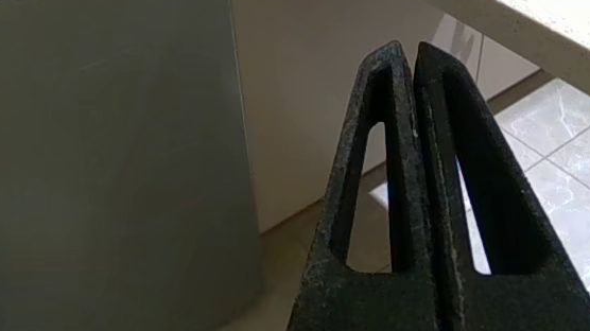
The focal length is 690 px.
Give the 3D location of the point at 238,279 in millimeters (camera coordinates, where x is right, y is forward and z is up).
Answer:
(-96, 1248, -194)

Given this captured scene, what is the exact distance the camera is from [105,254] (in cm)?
102.0

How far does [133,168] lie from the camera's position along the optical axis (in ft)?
3.14

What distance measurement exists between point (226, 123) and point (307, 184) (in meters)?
0.41

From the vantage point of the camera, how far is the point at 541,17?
542 millimetres

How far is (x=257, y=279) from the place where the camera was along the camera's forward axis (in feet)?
4.21

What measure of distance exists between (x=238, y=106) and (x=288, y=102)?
217mm

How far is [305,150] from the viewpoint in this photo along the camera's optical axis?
133.2 cm

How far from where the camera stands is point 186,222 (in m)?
1.08

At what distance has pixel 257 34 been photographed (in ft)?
3.55

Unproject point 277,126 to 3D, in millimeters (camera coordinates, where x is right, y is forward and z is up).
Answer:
(-29, 1240, 74)

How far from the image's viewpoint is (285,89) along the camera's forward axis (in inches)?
46.96

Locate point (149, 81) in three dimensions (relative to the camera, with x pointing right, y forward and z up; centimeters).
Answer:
(-18.5, 89.2, 11.1)

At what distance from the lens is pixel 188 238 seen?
1.11 metres
